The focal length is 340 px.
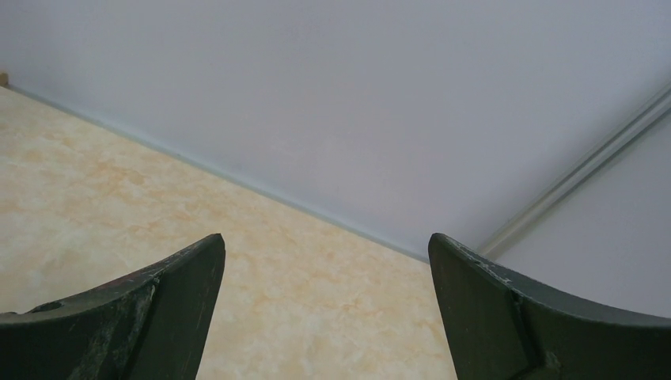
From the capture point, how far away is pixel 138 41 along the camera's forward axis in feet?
1.78

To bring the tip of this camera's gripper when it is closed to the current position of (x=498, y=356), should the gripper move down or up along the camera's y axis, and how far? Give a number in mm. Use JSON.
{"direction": "down", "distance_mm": 21}

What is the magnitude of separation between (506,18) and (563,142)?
0.25m

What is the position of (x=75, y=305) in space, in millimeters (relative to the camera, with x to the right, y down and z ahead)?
(-55, 24, 72)

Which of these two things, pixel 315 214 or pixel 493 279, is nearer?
pixel 493 279

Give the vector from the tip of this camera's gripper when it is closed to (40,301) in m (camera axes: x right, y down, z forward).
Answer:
(-0.333, 0.104, 0.237)

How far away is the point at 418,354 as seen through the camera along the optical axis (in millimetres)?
574

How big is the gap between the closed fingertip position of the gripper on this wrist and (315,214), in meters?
0.57

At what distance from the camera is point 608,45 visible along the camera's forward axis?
0.50 m

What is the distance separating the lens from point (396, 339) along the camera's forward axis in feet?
1.89

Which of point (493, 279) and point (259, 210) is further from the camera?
point (259, 210)

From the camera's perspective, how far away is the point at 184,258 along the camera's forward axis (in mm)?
108

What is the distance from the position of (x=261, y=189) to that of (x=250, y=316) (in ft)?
0.90

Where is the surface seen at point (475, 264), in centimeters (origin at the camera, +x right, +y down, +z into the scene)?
(4.3, 2.2, 10.4)

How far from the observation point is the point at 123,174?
55.6 cm

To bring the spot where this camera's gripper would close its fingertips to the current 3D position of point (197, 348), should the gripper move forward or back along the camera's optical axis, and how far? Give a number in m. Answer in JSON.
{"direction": "back", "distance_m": 0.032}

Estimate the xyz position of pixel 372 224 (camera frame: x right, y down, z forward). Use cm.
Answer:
(7.9, 6.9, 74.5)

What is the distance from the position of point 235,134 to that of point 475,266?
59.3 centimetres

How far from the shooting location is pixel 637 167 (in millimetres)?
534

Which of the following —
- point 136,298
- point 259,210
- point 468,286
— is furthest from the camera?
point 259,210

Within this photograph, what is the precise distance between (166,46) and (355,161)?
0.37 meters

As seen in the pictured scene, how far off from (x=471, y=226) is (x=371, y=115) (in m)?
0.33

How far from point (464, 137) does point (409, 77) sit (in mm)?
151

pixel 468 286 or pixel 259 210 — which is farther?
pixel 259 210

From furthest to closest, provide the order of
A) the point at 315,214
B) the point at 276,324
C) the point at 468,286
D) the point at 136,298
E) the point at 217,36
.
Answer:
1. the point at 315,214
2. the point at 217,36
3. the point at 276,324
4. the point at 468,286
5. the point at 136,298

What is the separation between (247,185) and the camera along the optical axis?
686 millimetres

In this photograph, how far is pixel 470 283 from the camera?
4.08 inches
